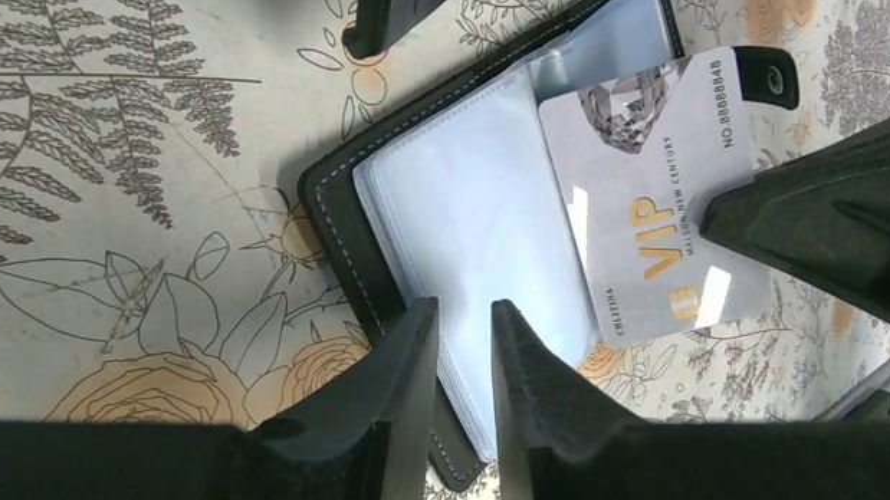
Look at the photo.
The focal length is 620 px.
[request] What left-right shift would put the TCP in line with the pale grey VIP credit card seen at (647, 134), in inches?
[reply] right 2.0in
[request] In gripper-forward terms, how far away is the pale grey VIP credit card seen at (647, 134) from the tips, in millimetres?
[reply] about 51mm
